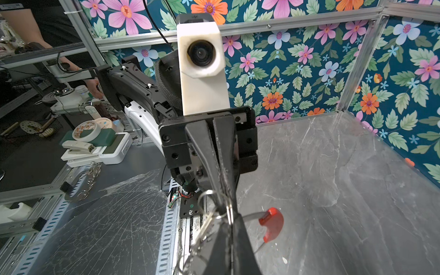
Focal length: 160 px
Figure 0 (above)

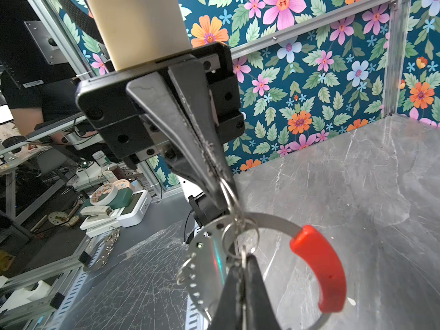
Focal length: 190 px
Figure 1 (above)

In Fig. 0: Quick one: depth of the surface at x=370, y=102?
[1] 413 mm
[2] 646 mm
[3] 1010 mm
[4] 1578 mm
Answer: [2]
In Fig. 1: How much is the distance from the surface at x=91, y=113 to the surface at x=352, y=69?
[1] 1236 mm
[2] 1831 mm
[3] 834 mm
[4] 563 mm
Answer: [3]
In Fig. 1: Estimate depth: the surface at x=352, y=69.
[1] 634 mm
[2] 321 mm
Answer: [1]
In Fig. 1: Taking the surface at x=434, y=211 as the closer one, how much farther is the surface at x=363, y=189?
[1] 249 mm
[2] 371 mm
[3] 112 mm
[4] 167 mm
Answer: [3]
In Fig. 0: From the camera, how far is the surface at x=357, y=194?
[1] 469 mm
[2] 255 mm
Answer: [1]
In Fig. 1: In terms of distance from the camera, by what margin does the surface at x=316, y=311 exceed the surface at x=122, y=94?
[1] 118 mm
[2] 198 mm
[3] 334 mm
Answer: [2]
